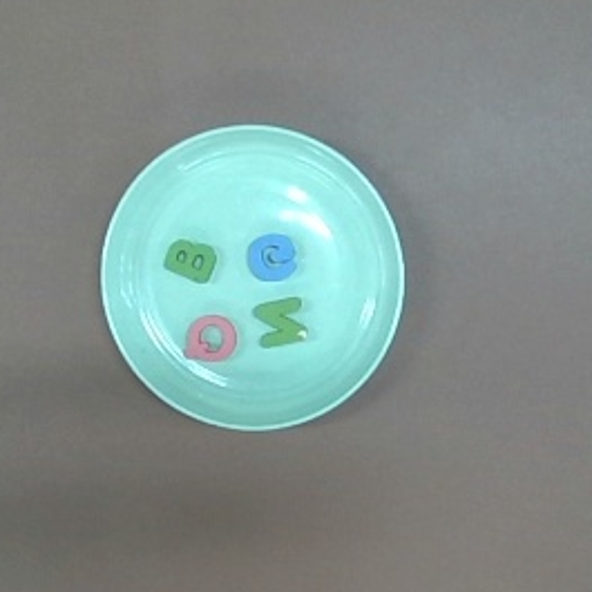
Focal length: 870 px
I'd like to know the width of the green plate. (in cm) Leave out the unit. 19.8
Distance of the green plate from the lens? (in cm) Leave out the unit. 58.3
